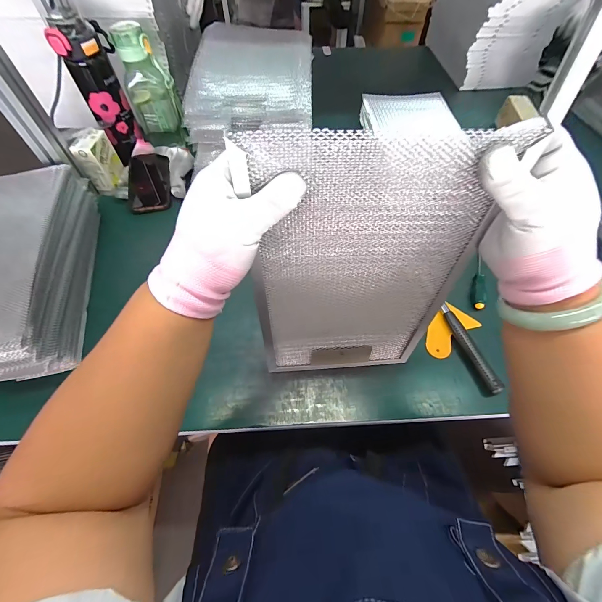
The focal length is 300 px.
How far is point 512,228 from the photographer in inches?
8.19

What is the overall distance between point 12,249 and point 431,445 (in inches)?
28.23

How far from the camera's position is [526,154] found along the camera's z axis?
198 millimetres

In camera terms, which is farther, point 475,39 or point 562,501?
point 475,39

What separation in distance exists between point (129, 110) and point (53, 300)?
43.7cm

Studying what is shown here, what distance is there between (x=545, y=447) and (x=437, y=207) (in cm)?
22.6

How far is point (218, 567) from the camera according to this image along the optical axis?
210mm

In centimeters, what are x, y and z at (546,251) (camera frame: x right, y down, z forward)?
(16.5, -3.4, 20.2)

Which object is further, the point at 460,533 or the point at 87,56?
the point at 87,56

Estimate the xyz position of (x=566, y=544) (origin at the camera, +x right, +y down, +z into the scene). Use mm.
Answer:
(212, 194, 240)

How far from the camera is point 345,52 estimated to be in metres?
0.988

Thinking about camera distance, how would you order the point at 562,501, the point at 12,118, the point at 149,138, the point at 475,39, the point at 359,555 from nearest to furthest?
the point at 359,555 < the point at 562,501 < the point at 12,118 < the point at 149,138 < the point at 475,39

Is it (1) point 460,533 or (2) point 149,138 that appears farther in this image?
(2) point 149,138

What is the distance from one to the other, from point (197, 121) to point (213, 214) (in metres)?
0.384

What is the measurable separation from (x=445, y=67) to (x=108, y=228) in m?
1.114

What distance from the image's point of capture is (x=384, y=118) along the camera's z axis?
2.353 ft

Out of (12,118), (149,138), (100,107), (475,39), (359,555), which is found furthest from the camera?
(475,39)

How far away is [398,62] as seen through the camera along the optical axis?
975 mm

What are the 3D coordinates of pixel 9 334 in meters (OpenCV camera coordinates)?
(-0.354, 0.040, 0.364)

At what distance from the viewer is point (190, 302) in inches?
8.58

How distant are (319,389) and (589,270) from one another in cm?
32.4

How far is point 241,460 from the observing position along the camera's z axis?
0.488 metres

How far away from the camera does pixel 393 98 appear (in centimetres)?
76.3
